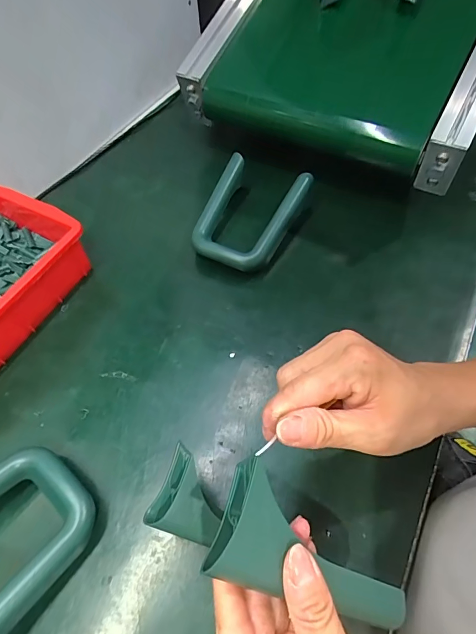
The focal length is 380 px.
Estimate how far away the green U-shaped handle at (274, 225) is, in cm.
49.2
